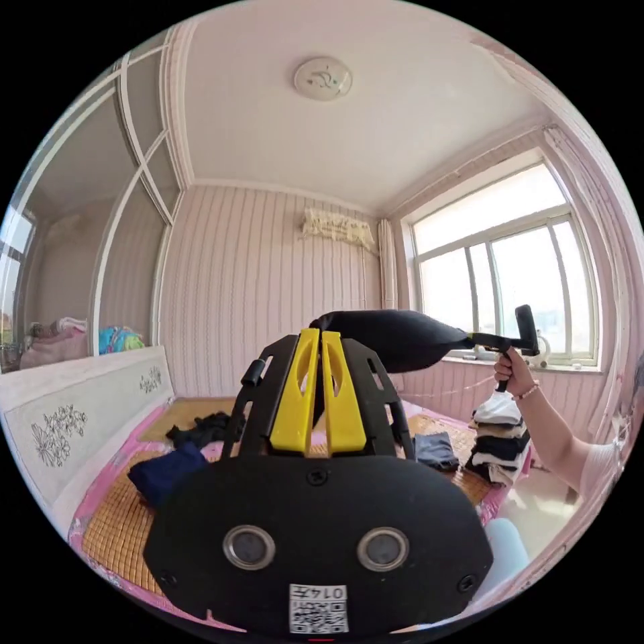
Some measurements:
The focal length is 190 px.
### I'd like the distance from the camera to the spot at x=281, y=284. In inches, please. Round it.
89 inches

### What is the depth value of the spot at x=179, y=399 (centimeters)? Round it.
155 centimeters

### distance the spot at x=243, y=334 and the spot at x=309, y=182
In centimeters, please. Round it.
229 centimeters

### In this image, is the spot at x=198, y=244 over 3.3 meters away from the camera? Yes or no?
no

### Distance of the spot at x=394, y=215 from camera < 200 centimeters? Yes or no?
no

